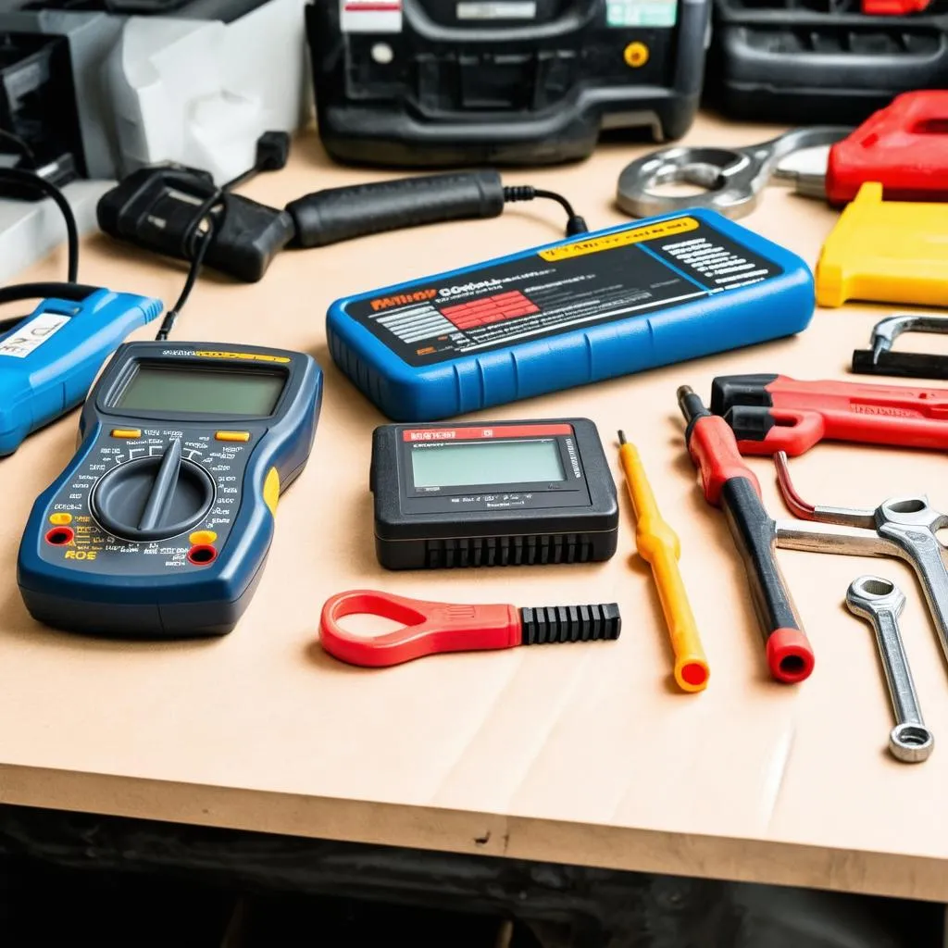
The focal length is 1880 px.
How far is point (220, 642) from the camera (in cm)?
90.7
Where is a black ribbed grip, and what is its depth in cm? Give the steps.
Pixel: (394, 205)
Edge pixels: (293, 222), (503, 188)
Size in the image = sqrt((503 - 293)^2 + (222 - 188)^2) = 213 px
Physical size: about 14.5 cm
Distance from the camera = focal length * physical size / size in the image = 1880 * 14.5 / 213 = 128.0 cm
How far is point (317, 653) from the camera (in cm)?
90.1
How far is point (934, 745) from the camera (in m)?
0.848
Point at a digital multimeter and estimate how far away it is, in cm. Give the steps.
Pixel: (170, 490)
Edge pixels: (68, 629), (273, 351)
Size in the image = sqrt((273 - 68)^2 + (629 - 351)^2) = 345 px
Physical size: about 17.3 cm
Distance from the camera = focal length * physical size / size in the image = 1880 * 17.3 / 345 = 94.3 cm
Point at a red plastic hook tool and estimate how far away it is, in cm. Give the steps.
Pixel: (453, 627)
Edge pixels: (319, 629), (621, 624)
Size in the image = sqrt((621 - 319)^2 + (629 - 624)^2) = 302 px
Physical size: about 14.5 cm
Distance from the camera = focal length * physical size / size in the image = 1880 * 14.5 / 302 = 90.3 cm
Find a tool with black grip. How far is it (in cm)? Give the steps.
Pixel: (302, 220)
Edge pixels: (101, 224), (567, 201)
Size in the image = sqrt((567 - 101)^2 + (224 - 201)^2) = 467 px
Physical size: about 31.4 cm
Distance from the camera = focal length * physical size / size in the image = 1880 * 31.4 / 467 = 126.4 cm
